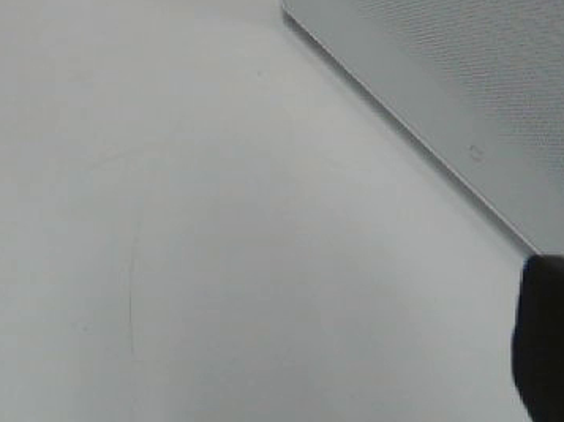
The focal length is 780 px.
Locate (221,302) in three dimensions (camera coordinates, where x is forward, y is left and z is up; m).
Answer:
(0.411, 0.031, -0.047)

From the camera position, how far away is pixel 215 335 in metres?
0.40

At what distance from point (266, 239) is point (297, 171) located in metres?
0.05

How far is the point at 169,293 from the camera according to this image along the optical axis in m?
0.41

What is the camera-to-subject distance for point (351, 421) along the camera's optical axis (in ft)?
1.26

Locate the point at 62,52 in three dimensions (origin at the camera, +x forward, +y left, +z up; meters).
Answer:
(0.504, 0.147, 0.105)

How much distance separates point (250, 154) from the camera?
1.540 feet

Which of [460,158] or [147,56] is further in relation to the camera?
[147,56]

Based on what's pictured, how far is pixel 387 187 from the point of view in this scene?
0.47 metres

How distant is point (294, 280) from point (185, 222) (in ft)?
0.22

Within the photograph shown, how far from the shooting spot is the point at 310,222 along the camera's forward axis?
446 millimetres

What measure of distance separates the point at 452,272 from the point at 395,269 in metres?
0.03

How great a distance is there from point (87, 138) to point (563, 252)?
0.27 m

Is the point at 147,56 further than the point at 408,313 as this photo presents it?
Yes

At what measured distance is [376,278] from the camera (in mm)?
429

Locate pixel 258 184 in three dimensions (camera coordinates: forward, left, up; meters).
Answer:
(0.458, 0.014, 0.016)

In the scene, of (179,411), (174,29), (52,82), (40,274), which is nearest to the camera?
(179,411)

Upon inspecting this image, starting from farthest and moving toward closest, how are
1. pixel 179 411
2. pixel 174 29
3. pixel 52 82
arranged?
pixel 174 29 → pixel 52 82 → pixel 179 411

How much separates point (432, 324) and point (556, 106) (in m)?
0.12

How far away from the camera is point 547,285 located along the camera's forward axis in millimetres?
117

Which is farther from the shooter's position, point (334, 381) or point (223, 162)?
point (223, 162)

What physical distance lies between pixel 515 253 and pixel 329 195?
0.10 meters

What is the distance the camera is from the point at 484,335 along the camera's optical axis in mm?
417
